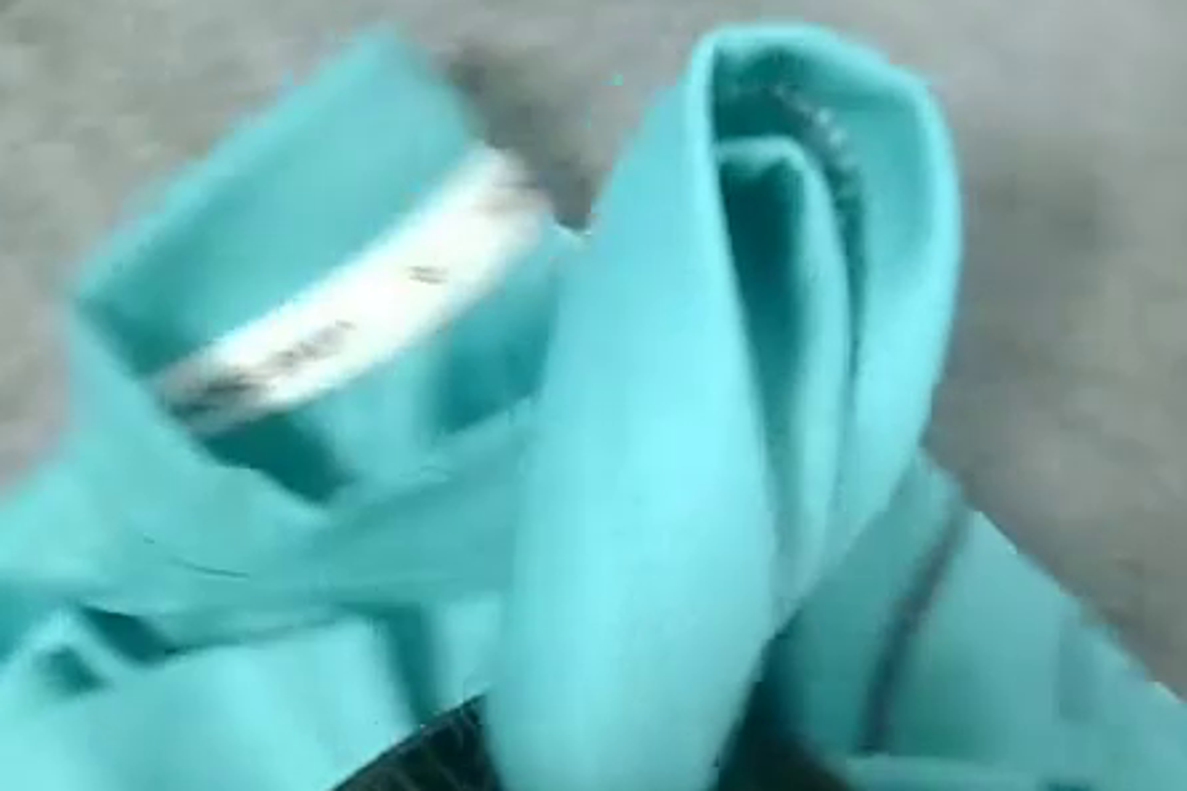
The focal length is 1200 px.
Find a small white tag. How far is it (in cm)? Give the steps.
Pixel: (459, 243)
Edge pixels: (189, 425), (533, 187)
Size in the image = √((533 − 189)² + (425 − 187)²) = 418 px
True size ≈ 5.4 cm
Depth = focal length × true size ÷ size in the image = 1200 × 5.4 ÷ 418 = 15.5 cm
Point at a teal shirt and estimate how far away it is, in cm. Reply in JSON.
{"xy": [105, 739], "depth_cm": 15.8}
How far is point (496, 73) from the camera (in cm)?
17.2
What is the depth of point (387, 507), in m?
0.150
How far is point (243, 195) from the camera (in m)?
0.147
